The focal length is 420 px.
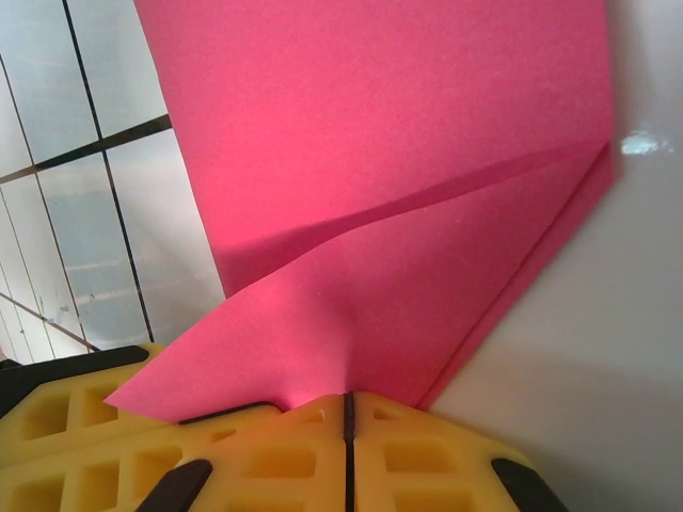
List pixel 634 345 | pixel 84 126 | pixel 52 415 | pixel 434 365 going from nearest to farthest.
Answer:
1. pixel 634 345
2. pixel 434 365
3. pixel 52 415
4. pixel 84 126

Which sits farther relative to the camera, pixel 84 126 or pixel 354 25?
pixel 84 126

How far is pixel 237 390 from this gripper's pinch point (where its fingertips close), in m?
0.03

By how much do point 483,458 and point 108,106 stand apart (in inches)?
5.89

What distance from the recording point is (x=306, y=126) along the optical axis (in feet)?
0.26

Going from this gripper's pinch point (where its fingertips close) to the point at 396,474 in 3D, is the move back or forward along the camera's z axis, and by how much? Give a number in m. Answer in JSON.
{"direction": "back", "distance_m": 0.033}

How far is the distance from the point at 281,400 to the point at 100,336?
16.1 cm

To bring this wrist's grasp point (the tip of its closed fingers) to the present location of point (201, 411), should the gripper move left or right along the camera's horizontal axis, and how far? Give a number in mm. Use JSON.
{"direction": "left", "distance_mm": 34}

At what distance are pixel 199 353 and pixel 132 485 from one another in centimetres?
3.1

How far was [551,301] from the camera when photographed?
0.06 m

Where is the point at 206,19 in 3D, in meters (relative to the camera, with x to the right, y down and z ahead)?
(-0.029, -0.052, 0.091)

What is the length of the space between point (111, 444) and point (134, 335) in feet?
0.33

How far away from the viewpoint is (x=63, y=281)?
23.9cm

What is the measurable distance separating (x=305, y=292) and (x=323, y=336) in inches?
0.45

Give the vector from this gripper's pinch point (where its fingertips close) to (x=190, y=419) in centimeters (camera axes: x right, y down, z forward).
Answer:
(-3.7, 0.2, 0.4)

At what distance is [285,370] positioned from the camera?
0.09 m

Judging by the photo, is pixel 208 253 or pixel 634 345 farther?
pixel 208 253

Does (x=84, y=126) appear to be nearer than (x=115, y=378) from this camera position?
No

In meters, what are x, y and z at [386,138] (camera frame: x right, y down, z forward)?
(0.007, -0.020, 0.069)

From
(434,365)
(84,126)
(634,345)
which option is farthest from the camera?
(84,126)

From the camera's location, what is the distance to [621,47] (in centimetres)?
4.7

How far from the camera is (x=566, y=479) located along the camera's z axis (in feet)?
0.22

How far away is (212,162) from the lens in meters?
0.10

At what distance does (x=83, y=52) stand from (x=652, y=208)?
168mm

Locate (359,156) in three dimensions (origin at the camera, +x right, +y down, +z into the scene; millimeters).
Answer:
(3, -18, 74)

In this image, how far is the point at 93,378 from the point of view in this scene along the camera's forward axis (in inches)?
4.16

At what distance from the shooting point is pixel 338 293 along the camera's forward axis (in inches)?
3.11
